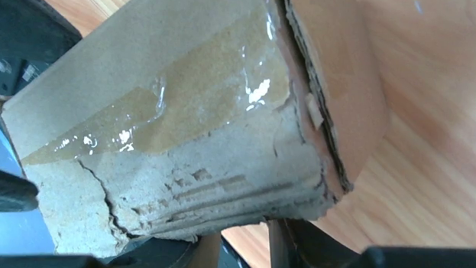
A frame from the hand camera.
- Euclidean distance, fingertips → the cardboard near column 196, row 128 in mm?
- That's about 75 millimeters.
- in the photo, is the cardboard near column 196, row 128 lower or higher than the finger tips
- In the photo, the cardboard near column 196, row 128 appears higher than the finger tips.
